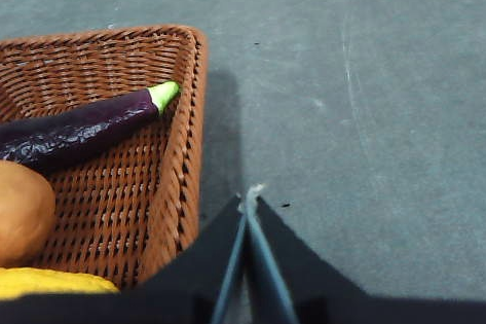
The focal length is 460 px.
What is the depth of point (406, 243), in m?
0.262
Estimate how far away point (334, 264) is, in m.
0.254
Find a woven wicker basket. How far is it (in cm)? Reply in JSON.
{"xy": [128, 202], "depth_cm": 29.2}
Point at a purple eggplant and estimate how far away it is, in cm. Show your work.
Position in the image: (49, 143)
Edge pixels: (44, 116), (57, 168)
Apparent size = sqrt((57 - 44)^2 + (168 - 116)^2) = 54 px
Real size: about 3.6 cm
Depth = focal length * real size / apparent size = 460 * 3.6 / 54 = 30.7 cm
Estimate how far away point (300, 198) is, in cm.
29.8
